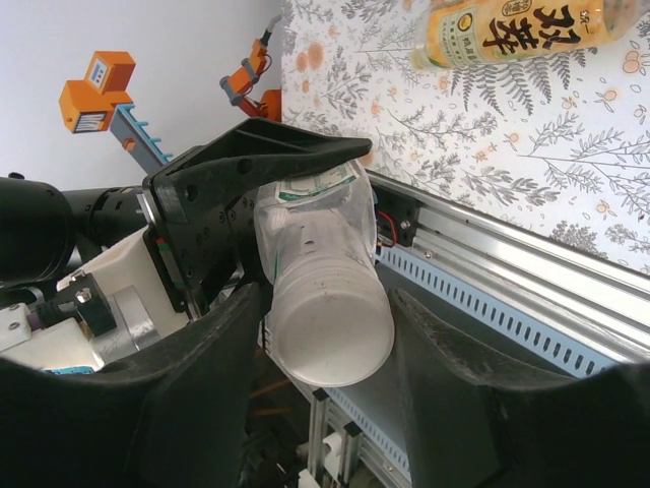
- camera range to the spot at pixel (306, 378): 130 millimetres
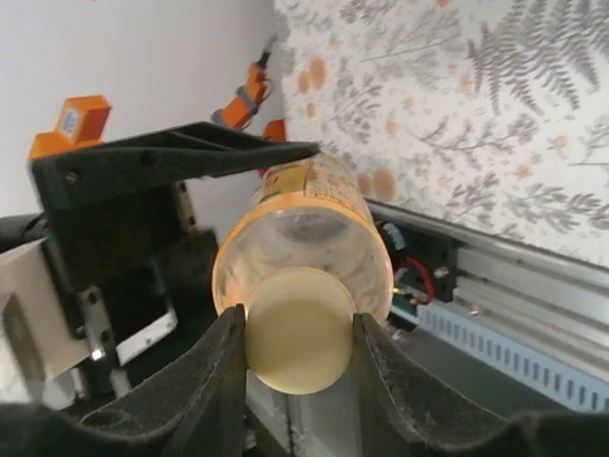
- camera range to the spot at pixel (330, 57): 652 millimetres
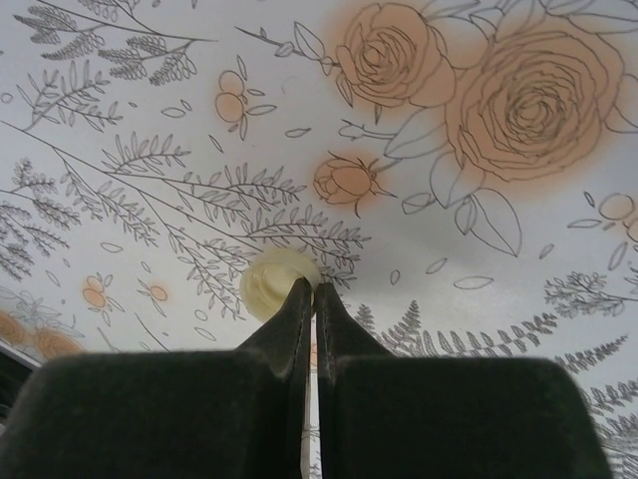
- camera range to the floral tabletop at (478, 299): 136 millimetres
